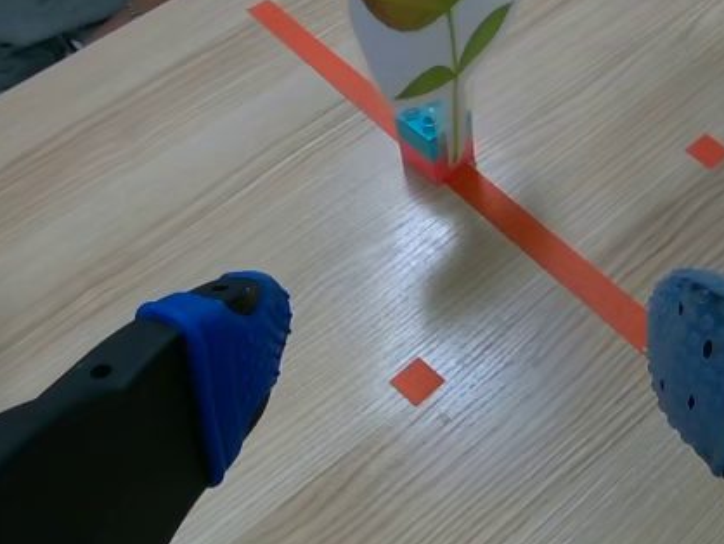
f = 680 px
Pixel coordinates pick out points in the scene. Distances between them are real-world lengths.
the spot at pixel (156, 364) / the spot at pixel (118, 47) distance	506 mm
the spot at pixel (650, 44) / the spot at pixel (174, 340) distance	432 mm
the spot at pixel (688, 33) / the spot at pixel (626, 163) distance	123 mm
less depth (the spot at pixel (688, 33) vs the spot at pixel (156, 364))	The spot at pixel (156, 364)
foreground pick, the spot at pixel (174, 340) vs the spot at pixel (459, 168)	The spot at pixel (174, 340)
the spot at pixel (626, 163) camera distance	387 mm
camera-nearest of the spot at pixel (118, 47) and the spot at pixel (650, 44)	The spot at pixel (650, 44)
